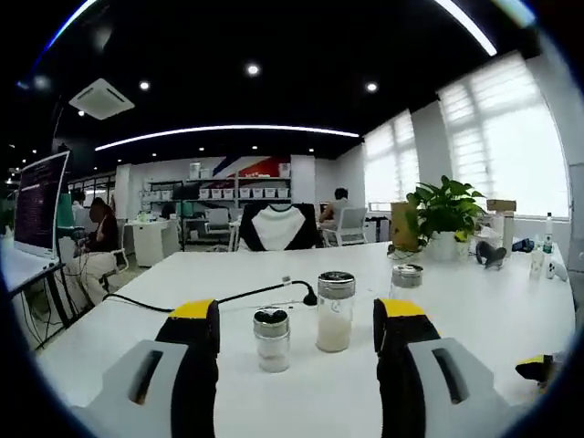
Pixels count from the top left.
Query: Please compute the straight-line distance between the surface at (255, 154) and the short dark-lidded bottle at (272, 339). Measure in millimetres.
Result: 5449 millimetres
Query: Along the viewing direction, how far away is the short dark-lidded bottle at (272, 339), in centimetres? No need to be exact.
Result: 19 centimetres
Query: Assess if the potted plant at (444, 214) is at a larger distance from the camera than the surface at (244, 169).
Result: Nope
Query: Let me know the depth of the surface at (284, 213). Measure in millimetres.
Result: 1151 millimetres
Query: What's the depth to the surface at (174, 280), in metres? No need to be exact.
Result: 0.49 metres
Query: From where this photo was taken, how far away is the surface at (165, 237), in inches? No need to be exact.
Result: 116 inches
